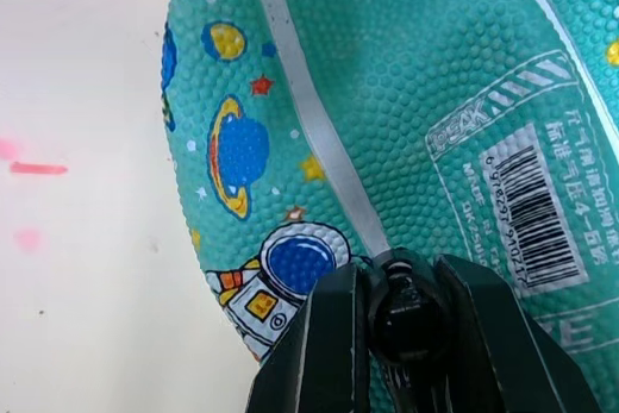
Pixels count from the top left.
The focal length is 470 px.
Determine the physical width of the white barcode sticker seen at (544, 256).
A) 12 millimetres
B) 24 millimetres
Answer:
A)
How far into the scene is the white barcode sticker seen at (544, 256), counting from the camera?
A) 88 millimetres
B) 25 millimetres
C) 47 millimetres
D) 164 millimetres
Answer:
A)
